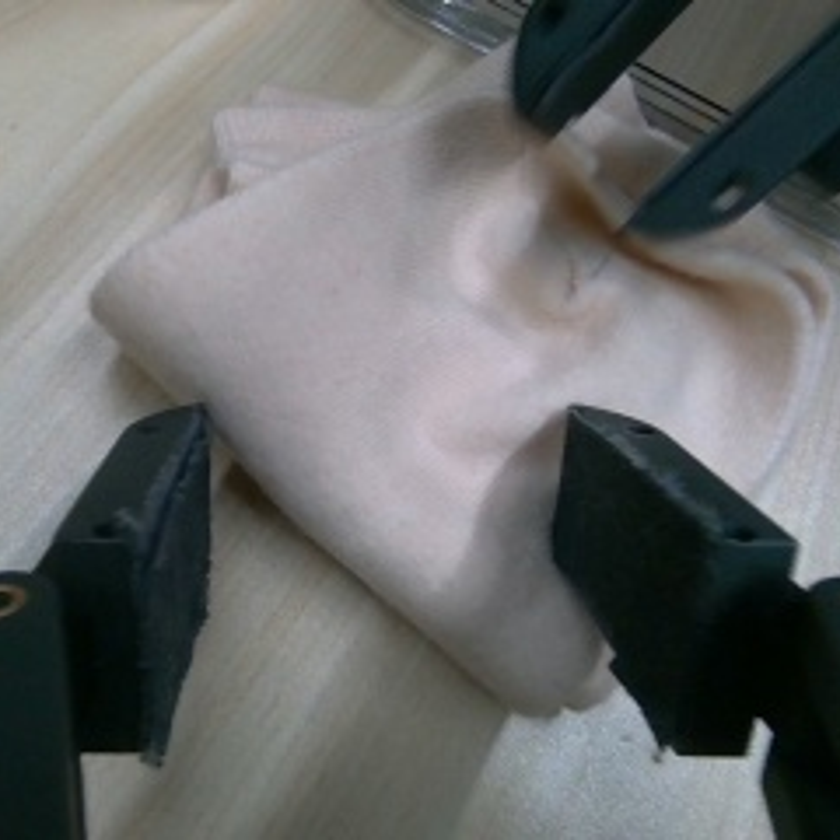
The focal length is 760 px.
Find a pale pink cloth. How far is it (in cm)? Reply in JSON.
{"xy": [404, 295], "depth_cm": 10.0}
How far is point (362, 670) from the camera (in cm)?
10.5
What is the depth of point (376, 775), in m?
0.100
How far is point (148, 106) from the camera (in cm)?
14.4
